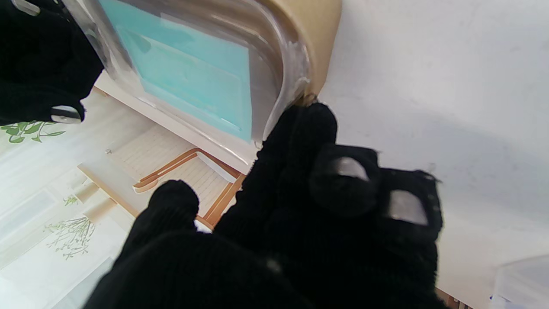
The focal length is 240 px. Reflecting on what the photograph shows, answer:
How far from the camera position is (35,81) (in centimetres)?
16.0

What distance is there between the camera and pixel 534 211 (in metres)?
0.163

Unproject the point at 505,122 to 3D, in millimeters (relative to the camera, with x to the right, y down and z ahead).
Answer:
(131, -18, 132)

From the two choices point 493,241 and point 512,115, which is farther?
point 493,241

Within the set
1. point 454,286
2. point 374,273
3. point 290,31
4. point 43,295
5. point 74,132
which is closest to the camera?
point 374,273

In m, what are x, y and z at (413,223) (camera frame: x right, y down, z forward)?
(0.046, 0.023, 0.077)

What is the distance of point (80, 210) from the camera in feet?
1.523

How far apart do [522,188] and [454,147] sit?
51 mm

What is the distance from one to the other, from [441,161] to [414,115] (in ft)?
0.150

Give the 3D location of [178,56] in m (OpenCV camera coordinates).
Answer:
(-0.066, -0.068, 0.162)

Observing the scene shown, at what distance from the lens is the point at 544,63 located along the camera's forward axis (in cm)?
10.5

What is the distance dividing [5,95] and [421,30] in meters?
0.256

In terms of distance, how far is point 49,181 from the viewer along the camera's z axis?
1.626 feet

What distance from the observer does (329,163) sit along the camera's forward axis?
0.090 m

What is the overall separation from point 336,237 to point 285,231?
1.8 cm

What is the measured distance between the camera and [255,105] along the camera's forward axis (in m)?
0.157

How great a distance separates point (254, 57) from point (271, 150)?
55 millimetres

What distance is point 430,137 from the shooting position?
0.542 ft

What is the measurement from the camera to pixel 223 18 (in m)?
0.130

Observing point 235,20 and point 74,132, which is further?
point 74,132

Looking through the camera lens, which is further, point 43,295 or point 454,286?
point 43,295

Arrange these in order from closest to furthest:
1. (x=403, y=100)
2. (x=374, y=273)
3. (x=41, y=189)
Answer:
(x=374, y=273) → (x=403, y=100) → (x=41, y=189)

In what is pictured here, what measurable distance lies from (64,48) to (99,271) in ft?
1.295
